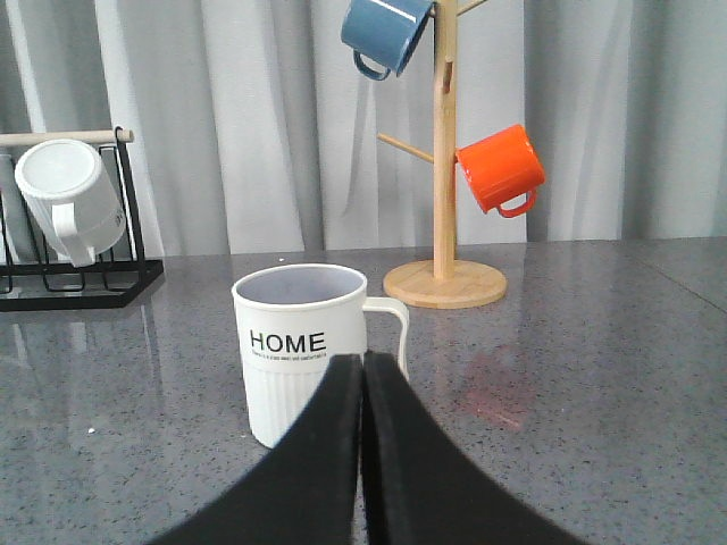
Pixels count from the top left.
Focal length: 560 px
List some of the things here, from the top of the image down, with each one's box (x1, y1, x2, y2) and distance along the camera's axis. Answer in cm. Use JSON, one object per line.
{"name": "blue mug", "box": [341, 0, 434, 81], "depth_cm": 52.4}
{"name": "wooden mug tree", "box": [378, 0, 507, 309], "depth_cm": 60.4}
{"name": "white curtain", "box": [0, 0, 727, 255], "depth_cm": 74.1}
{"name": "orange mug", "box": [457, 125, 545, 218], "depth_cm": 55.3}
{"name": "black wire dish rack", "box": [0, 127, 164, 311], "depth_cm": 66.0}
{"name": "white mug", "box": [15, 139, 126, 267], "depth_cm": 54.3}
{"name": "white mug", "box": [232, 263, 409, 447], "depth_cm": 30.8}

